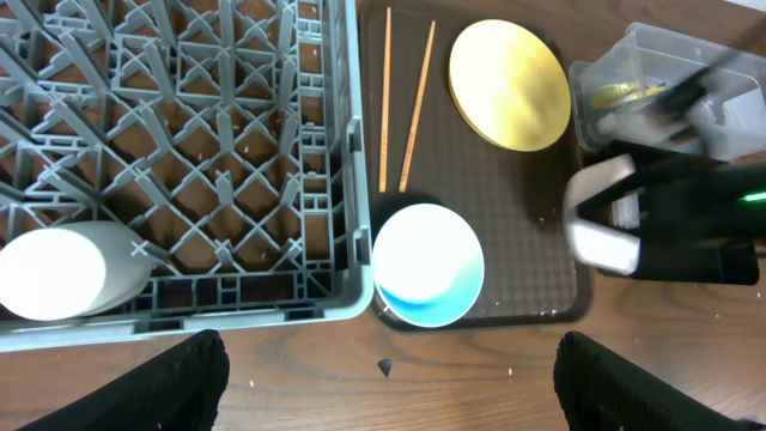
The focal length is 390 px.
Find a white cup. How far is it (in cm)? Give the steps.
Pixel: (73, 274)
Endpoints: (67, 224), (80, 315)
Size in pixels = √((80 - 67)² + (315 - 224)²) = 92 px
True size ≈ 5.8 cm
Depth = focal length × true size / size in pixels = 390 × 5.8 / 92 = 24.6 cm
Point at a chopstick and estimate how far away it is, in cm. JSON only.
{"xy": [426, 58], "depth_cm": 48.6}
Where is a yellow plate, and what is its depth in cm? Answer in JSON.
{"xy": [509, 87], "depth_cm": 51.9}
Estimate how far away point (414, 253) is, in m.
0.423
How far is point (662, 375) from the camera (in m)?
0.510
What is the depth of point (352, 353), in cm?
38.6
